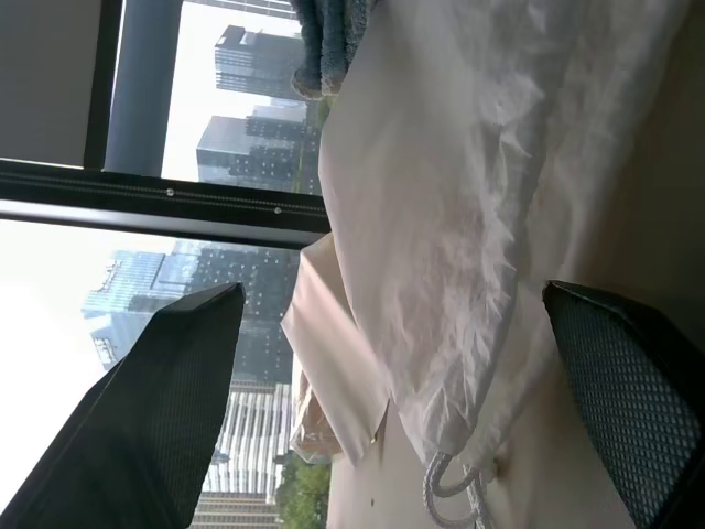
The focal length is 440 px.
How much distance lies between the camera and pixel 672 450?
0.061 metres

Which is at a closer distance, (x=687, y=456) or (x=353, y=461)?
(x=687, y=456)

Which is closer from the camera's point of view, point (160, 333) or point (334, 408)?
point (160, 333)

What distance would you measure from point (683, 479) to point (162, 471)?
76mm

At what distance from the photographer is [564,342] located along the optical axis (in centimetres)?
9.2

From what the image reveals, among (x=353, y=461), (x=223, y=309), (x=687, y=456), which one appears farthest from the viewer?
(x=353, y=461)

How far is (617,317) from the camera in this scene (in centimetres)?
7.3

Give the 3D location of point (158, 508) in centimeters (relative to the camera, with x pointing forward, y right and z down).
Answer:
(6.2, -2.9, 3.6)

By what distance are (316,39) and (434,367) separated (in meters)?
0.252

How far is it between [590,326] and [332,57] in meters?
0.258

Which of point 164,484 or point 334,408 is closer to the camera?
point 164,484

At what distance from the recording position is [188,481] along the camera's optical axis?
2.76 inches

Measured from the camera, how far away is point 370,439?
33.9cm

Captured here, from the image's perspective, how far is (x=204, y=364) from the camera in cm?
7.4

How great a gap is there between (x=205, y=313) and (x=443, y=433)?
0.206ft

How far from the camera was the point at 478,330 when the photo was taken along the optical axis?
95 mm

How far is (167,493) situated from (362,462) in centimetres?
32.6

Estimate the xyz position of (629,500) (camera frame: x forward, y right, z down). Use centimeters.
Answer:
(7.1, 4.6, 3.9)

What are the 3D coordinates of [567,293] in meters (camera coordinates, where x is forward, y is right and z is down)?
(0.089, 0.044, 0.006)

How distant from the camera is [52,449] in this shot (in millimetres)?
55

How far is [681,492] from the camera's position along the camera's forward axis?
0.061 metres

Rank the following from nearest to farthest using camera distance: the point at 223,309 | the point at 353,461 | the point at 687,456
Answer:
the point at 687,456, the point at 223,309, the point at 353,461
